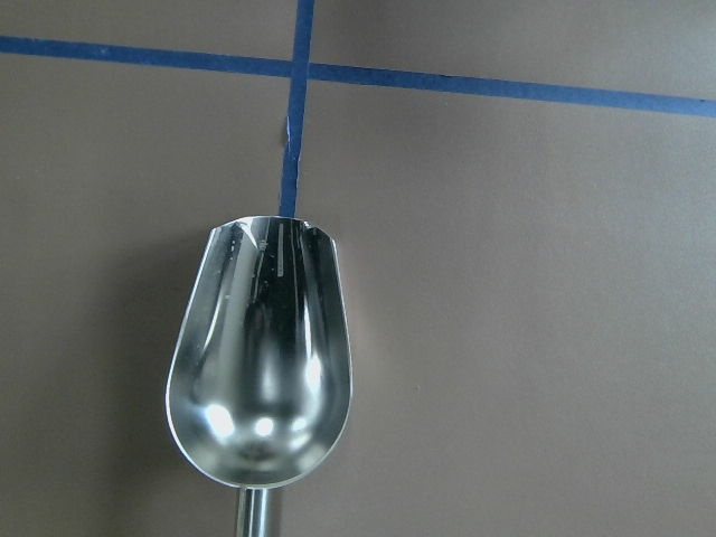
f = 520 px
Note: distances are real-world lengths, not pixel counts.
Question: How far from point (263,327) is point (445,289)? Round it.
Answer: approx 11 cm

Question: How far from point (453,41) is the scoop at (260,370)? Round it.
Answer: approx 23 cm

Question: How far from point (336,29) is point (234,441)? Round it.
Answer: approx 25 cm

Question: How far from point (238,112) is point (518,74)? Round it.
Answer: approx 17 cm

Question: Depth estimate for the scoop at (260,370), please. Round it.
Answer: The camera is 29 cm from the scoop at (260,370).

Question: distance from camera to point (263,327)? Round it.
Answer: Close to 29 cm.

